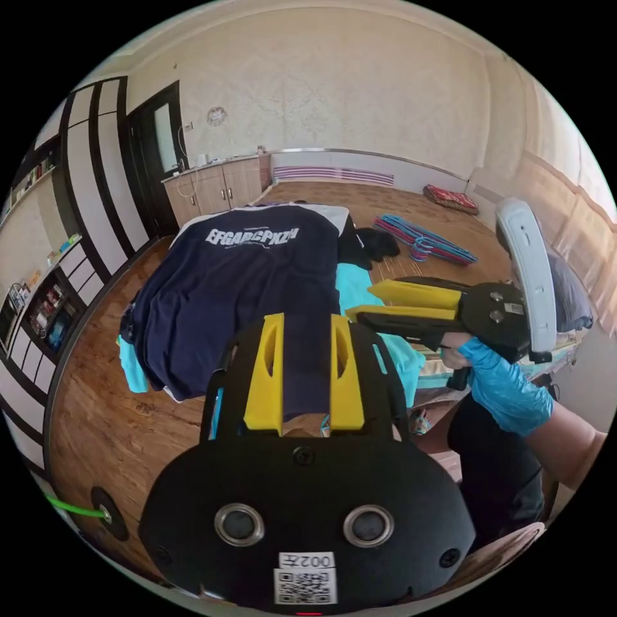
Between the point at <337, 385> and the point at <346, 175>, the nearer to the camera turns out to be the point at <337, 385>.
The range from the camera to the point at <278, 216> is 21.1 inches.
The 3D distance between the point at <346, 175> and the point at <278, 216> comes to 64.0 inches.
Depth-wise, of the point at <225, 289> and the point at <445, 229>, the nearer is the point at <225, 289>.
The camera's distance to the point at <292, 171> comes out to 62.9 inches.
